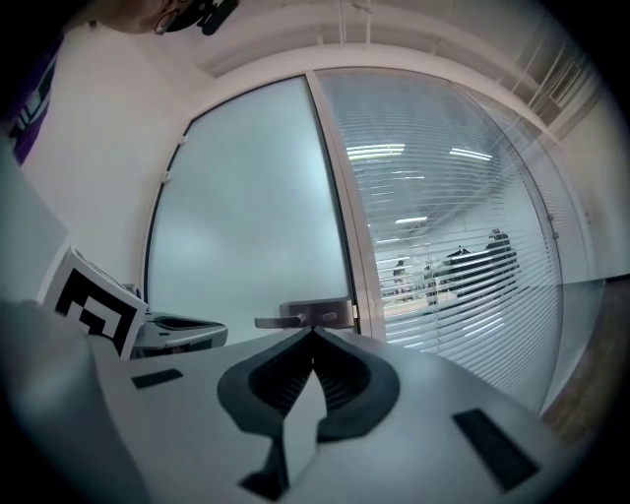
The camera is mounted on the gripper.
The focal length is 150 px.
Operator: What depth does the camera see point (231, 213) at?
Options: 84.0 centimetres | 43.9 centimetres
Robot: 43.9 centimetres
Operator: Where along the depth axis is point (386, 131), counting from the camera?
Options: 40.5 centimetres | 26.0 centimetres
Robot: 40.5 centimetres
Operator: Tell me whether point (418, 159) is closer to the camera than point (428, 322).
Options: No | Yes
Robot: No
